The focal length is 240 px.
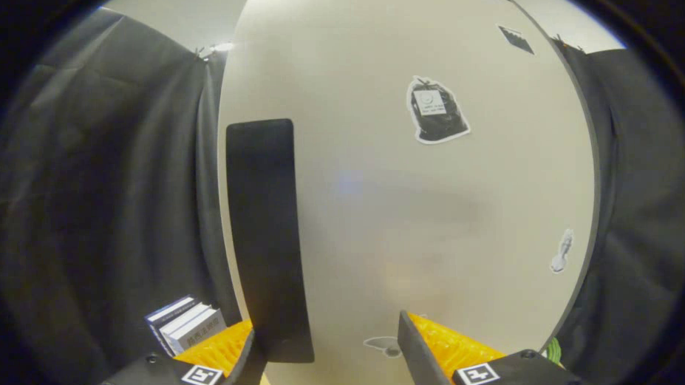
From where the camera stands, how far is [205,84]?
0.696 m

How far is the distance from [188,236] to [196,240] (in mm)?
31

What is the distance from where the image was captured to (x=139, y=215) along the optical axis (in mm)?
485

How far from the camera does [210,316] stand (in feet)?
1.175

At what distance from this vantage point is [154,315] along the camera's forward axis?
0.952ft

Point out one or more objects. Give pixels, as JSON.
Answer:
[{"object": "white shoe cabinet door", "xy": [413, 211]}, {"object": "tall black handle", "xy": [268, 241]}]

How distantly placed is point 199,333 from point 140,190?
46.3 centimetres

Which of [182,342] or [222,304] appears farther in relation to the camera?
[222,304]

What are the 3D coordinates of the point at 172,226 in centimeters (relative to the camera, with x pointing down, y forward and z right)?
(9.6, 57.7, -49.8)

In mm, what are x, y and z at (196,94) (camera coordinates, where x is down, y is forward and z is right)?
(-418, 678, -508)

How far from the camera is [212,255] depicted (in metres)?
0.622

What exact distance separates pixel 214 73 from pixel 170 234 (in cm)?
65.5

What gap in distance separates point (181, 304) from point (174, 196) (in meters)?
0.383

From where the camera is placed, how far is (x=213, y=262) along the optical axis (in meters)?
0.621

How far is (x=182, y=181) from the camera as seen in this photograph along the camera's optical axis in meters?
0.629

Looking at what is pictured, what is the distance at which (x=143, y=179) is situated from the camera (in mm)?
507

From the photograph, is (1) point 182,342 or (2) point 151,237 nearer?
(1) point 182,342
